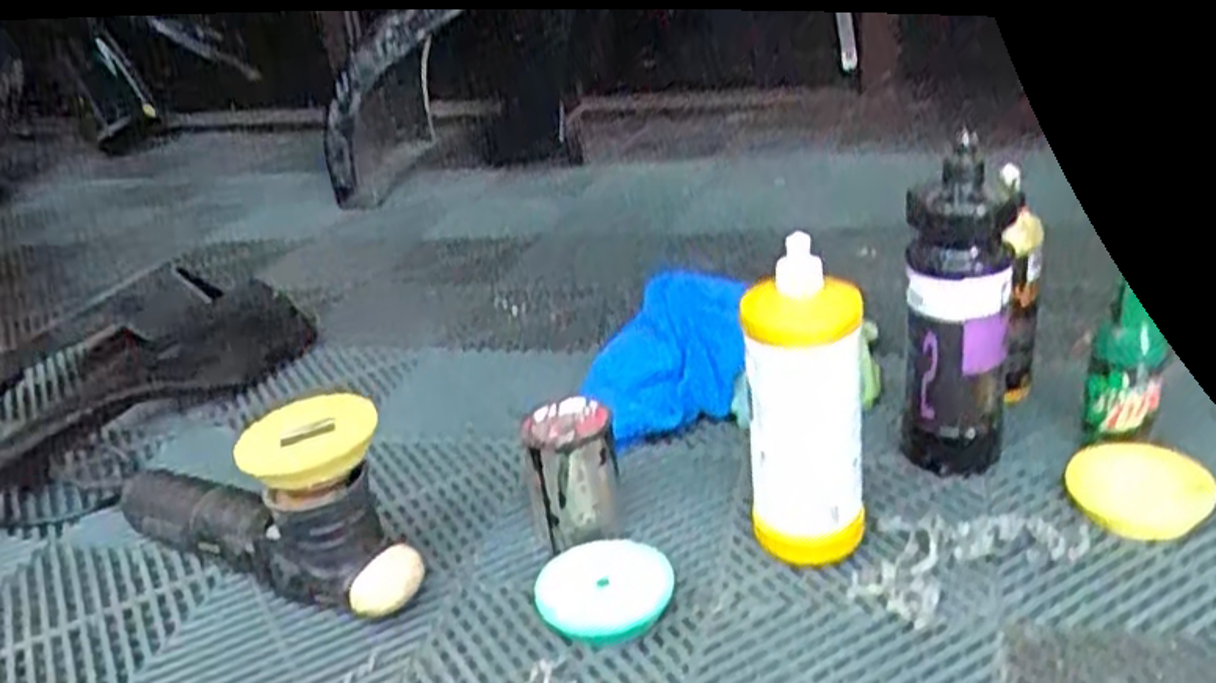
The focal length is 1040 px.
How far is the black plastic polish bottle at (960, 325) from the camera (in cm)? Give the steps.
Opposite edges: (964, 129), (957, 474)
Physical span ≈ 27.3 cm
Span in the image = √((964 - 957)² + (474 - 129)²) = 345 px
Distance = focal length · physical span / span in the image = 1040 · 27.3 / 345 = 82.3 cm
